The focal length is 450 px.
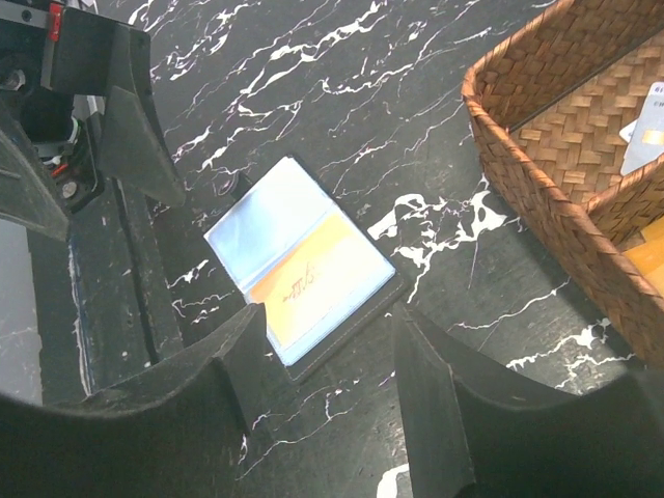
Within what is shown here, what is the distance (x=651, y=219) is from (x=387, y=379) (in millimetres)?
170

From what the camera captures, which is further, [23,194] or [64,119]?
[64,119]

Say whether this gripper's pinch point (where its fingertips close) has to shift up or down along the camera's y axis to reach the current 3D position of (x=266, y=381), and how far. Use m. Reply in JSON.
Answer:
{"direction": "down", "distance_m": 0.071}

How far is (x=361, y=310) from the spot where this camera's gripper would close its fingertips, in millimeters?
144

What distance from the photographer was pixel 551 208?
20.3cm

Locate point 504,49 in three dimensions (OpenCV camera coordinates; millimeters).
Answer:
(87, -101, 227)

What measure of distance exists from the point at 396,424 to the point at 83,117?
1.601 ft

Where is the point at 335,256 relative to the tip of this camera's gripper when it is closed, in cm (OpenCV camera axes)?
(0.4, -1.5, 16.0)

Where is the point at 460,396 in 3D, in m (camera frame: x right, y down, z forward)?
(0.020, 0.024, 0.071)

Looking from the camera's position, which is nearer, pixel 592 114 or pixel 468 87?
pixel 468 87

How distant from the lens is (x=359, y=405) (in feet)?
0.91

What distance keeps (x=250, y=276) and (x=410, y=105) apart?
0.18m

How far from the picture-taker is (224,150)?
0.41 metres

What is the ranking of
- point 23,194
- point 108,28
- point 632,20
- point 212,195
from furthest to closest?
1. point 212,195
2. point 108,28
3. point 632,20
4. point 23,194

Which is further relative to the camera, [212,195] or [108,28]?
[212,195]

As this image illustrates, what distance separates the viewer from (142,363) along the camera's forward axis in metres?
0.37

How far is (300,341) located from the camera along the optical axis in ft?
0.98

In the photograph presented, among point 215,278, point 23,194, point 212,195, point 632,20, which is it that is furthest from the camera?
point 212,195

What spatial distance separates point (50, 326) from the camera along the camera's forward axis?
0.43 m

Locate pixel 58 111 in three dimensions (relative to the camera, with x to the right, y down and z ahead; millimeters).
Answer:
(-178, -89, 291)

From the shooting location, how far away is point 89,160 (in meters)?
0.49

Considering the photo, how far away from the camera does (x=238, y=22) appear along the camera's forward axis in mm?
471

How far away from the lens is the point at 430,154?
318mm

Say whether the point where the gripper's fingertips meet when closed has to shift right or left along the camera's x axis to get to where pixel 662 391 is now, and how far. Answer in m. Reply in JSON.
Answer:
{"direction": "right", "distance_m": 0.026}

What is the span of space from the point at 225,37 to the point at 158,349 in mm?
322

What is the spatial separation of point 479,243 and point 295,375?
0.15 meters

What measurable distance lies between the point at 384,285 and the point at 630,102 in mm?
185
